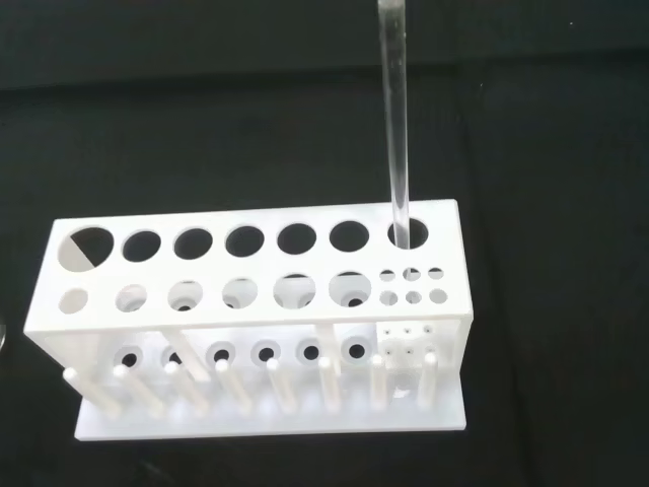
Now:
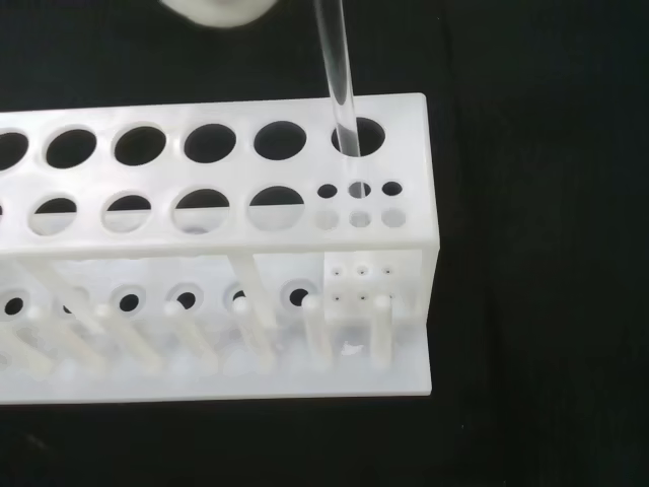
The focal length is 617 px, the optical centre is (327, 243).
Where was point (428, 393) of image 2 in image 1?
[463, 428]
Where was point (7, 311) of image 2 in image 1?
[126, 364]
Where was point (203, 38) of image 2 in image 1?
[267, 135]
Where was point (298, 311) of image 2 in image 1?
[359, 363]
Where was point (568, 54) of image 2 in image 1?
[566, 147]
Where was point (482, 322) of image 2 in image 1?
[504, 370]
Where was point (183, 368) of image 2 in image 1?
[268, 409]
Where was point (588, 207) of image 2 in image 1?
[586, 276]
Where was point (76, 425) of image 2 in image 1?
[187, 455]
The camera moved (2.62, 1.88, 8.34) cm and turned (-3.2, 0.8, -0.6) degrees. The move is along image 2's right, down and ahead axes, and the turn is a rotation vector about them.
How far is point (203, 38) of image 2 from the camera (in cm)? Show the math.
Same point in image 1: (267, 135)
Lens distortion: small
Without the rotation = (267, 135) rotated by (3.2, -0.8, 0.6) degrees = (259, 98)
Disparity in y = 98 − 38 = 60 px
Pixels from centre = 98 − 243 = -145 px
Depth = (focal length × move down − pixels from centre × move ahead) ÷ disparity = (617 × 1.88 − (-145) × 8.34) ÷ 60 = (1159.96 − (-1209.3)) ÷ 60 = 2369.26 ÷ 60 = 39.5 cm
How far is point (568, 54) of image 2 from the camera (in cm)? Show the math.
Same point in image 1: (566, 147)
Lens distortion: small
Without the rotation = (566, 147) rotated by (3.2, -0.8, 0.6) degrees = (560, 114)
Disparity in y = 114 − 54 = 60 px
Pixels from centre = 114 − 243 = -129 px
Depth = (focal length × move down − pixels from centre × move ahead) ÷ disparity = (617 × 1.88 − (-129) × 8.34) ÷ 60 = (1159.96 − (-1075.86)) ÷ 60 = 2235.82 ÷ 60 = 37.3 cm
